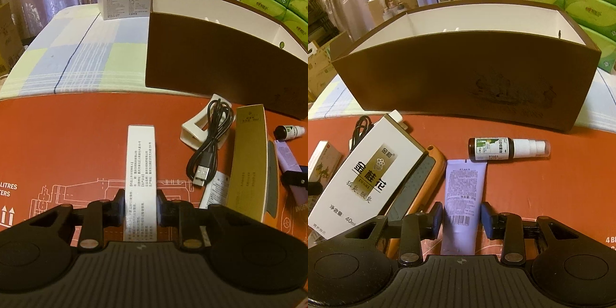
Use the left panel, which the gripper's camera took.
Which lies at the greater depth: the brown bin seen at (229, 64) or the narrow white box seen at (140, 170)?
I think the brown bin.
For this image, determine the depth of the spot at pixel (243, 33). A rough figure will do.
That's 15 centimetres.
In terms of distance to the camera, which is greater: the spot at pixel (36, 57) or the spot at pixel (24, 37)?
The spot at pixel (24, 37), by depth.
does the camera sit more than 30 centimetres from the spot at pixel (249, 85)
no
what is the distance from camera to the spot at pixel (95, 21) minus the distance to the spot at pixel (274, 100)
A rough figure will do.
Looks like 10 centimetres.
Estimate how far from the lens the spot at pixel (130, 201) is. A rough figure will do.
Around 13 centimetres.
What's the as-the-crow-flies distance from the brown bin seen at (229, 64) to the narrow white box seen at (140, 170)? A rough figure will do.
Around 18 centimetres, point to point.
